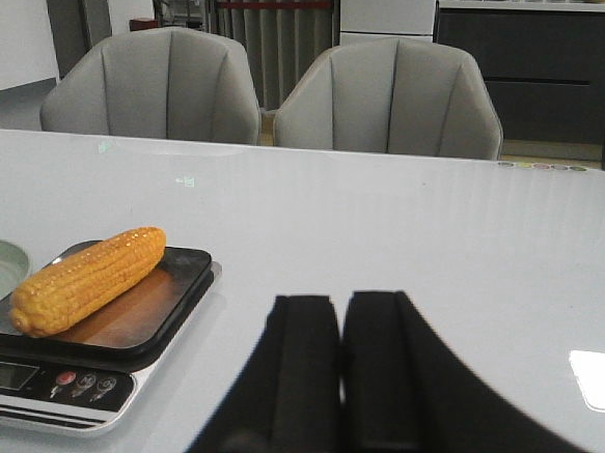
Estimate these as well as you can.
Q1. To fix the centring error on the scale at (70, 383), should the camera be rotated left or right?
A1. Left.

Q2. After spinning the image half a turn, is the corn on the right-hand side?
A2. Yes.

